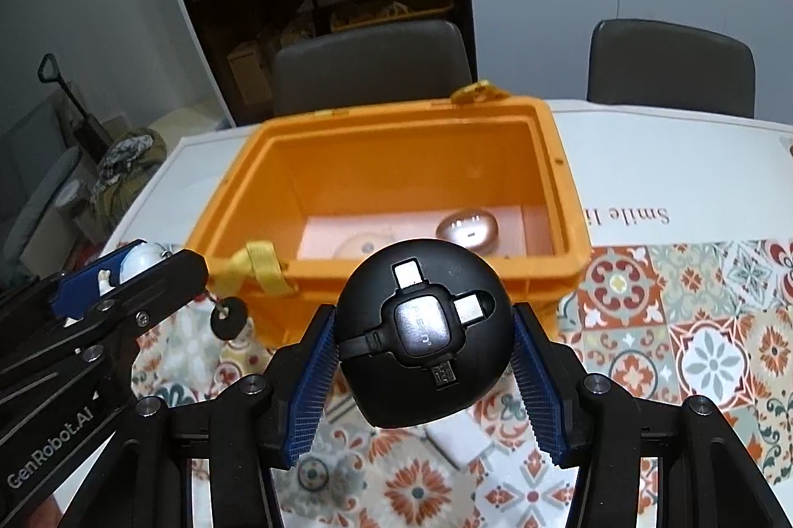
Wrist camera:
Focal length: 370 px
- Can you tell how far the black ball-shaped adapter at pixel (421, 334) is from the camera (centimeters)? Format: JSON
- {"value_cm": 9.7}
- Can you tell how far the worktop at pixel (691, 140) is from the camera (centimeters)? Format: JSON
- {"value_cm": 47.5}
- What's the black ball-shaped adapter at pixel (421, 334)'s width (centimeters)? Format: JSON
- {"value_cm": 5.1}
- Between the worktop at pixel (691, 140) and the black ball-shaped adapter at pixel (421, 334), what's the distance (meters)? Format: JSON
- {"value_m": 0.591}
